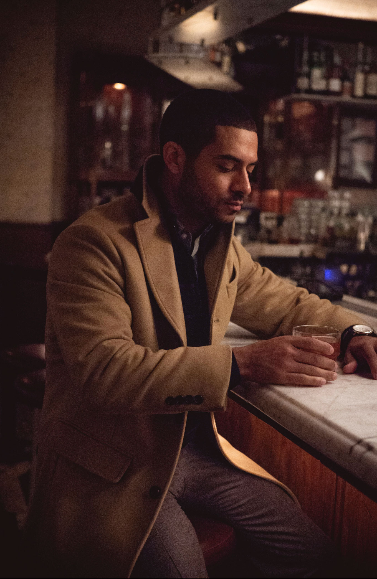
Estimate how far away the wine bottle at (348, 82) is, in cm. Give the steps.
Opposite edges: (347, 64), (345, 96)
Real size ≈ 32.6 cm
Size in the image = sqrt((347 - 345)^2 + (96 - 64)^2) = 32 px
Focal length ≈ 530 px
Depth = focal length * real size / size in the image = 530 * 32.6 / 32 = 539.9 cm
